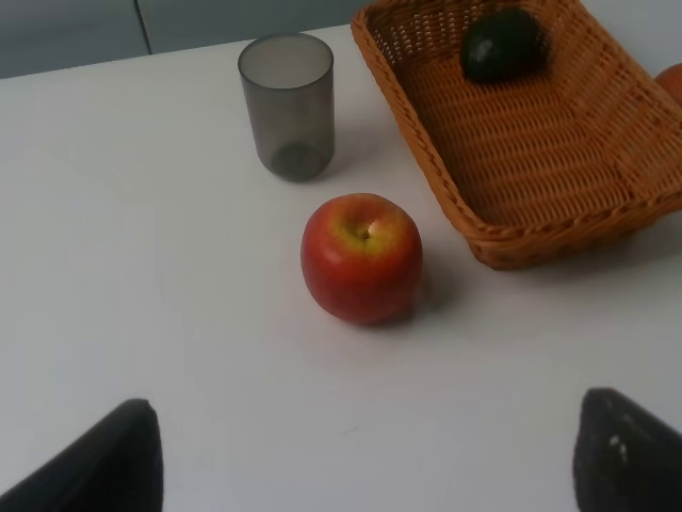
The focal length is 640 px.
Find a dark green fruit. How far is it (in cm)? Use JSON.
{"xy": [501, 44], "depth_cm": 53.9}
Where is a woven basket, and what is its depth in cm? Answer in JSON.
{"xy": [554, 240], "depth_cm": 39.1}
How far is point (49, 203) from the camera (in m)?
0.495
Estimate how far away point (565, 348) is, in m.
0.413
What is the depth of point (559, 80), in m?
0.555
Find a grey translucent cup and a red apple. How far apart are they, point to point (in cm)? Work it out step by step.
Grey translucent cup: at (286, 105), depth: about 44.3 cm
Red apple: at (361, 257), depth: about 37.6 cm
Offset in the image plane: about 11.6 cm
Depth offset = 44.3 - 37.6 = 6.7 cm
Distance = sqrt(offset in the image plane^2 + depth offset^2) = sqrt(11.6^2 + 6.7^2) = 13.4 cm
